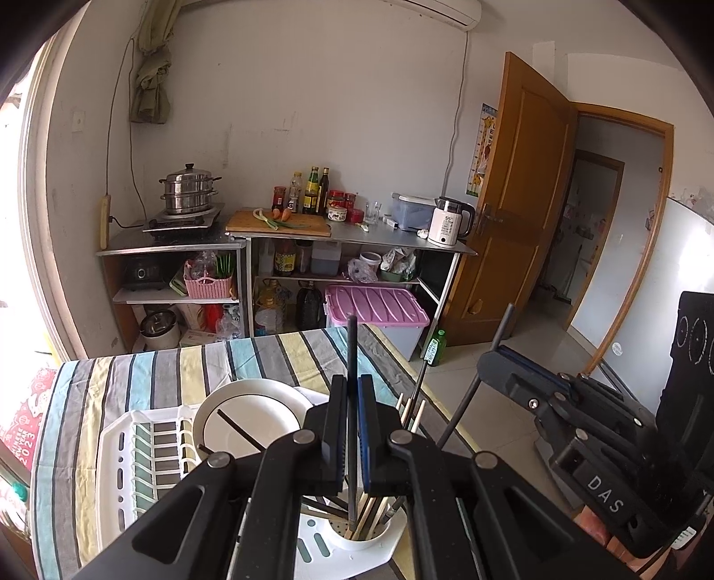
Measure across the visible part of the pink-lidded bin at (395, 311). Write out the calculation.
True size ~ 58.1 cm
Edge pixels: (326, 289), (421, 331)
Apparent size = sqrt((421 - 326)**2 + (331 - 289)**2) = 104 px
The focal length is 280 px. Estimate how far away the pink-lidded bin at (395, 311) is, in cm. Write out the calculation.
Depth = focal length * true size / apparent size = 280 * 58.1 / 104 = 156.4 cm
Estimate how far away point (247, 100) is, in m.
1.029
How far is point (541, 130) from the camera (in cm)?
106.4
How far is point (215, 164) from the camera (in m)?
1.170
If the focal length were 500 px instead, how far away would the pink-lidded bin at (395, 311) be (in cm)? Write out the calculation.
Depth = focal length * true size / apparent size = 500 * 58.1 / 104 = 279.3 cm
